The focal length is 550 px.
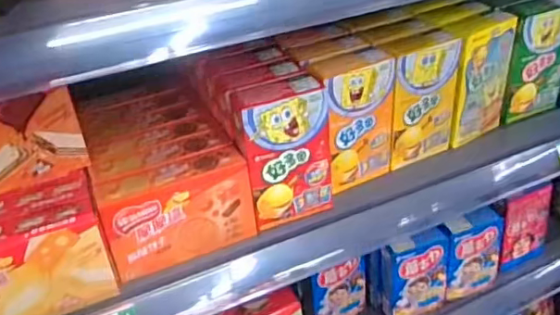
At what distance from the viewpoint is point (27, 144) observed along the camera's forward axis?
0.515 m

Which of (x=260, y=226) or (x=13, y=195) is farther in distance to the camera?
(x=260, y=226)

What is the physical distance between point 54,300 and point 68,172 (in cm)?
12.3

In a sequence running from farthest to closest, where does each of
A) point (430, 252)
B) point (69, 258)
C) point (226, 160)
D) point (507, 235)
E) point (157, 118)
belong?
point (507, 235) > point (430, 252) > point (157, 118) > point (226, 160) > point (69, 258)

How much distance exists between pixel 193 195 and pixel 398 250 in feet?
1.072

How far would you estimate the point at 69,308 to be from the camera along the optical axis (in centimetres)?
51.4

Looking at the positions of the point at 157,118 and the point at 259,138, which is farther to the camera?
the point at 157,118

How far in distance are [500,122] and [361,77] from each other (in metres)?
0.268

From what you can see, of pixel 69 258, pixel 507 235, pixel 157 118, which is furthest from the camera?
pixel 507 235

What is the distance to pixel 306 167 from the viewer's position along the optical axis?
572 millimetres

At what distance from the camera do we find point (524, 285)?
1010 millimetres

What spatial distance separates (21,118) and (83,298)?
177mm

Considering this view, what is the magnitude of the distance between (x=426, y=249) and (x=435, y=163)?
123 mm

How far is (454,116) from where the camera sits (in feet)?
2.205

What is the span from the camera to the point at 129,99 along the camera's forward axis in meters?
0.657

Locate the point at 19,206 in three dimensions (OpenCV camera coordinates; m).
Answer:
(-0.242, 0.045, 0.510)

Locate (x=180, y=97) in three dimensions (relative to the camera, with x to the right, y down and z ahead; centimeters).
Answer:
(-11.9, -7.1, 65.4)

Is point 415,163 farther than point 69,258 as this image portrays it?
Yes

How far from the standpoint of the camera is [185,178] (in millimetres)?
526

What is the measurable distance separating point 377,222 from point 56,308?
1.287 feet

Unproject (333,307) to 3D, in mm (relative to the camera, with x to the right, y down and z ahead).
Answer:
(77, 214, 784)

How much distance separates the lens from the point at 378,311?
0.818 meters

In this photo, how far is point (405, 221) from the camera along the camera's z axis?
0.716m
